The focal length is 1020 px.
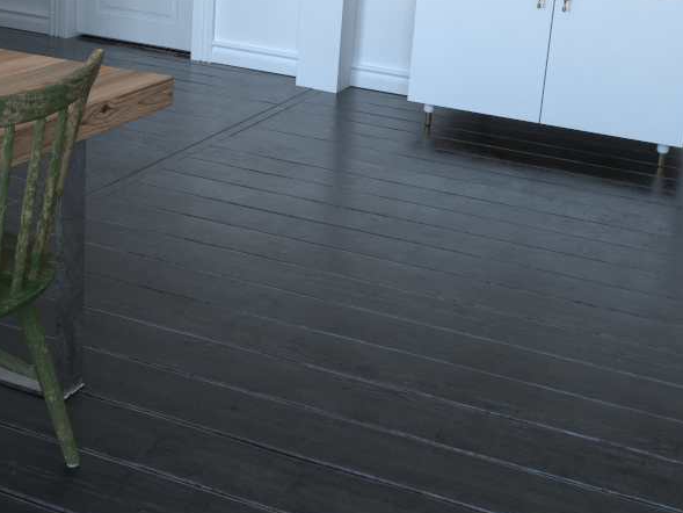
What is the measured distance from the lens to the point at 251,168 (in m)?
3.86

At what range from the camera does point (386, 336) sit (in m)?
2.70

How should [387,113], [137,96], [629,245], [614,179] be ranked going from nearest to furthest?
1. [137,96]
2. [629,245]
3. [614,179]
4. [387,113]

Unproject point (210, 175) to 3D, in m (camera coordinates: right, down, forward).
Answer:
(-0.48, -0.30, 3.75)

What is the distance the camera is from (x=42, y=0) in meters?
5.75

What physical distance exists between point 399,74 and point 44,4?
216 cm

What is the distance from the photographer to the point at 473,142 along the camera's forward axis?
4.39 meters

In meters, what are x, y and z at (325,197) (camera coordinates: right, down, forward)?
(-0.06, -0.21, 3.62)

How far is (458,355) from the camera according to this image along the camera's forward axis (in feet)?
8.62

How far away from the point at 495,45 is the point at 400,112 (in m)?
0.68

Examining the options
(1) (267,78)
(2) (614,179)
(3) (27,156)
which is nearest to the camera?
(3) (27,156)

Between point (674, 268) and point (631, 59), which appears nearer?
point (674, 268)

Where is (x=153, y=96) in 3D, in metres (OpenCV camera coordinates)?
(-0.38, -0.33, 2.09)

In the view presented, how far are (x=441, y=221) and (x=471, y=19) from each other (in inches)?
46.9

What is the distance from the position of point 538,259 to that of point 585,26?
1.33 m

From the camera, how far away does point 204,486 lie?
6.85 ft

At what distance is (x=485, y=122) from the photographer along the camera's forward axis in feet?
15.5

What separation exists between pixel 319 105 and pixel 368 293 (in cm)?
203

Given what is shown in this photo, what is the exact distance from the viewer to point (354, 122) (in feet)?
14.9

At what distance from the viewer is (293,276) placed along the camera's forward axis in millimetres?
2996

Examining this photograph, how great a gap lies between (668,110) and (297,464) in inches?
101

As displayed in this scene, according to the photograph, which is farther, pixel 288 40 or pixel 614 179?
pixel 288 40

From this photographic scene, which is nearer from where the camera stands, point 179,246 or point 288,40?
point 179,246
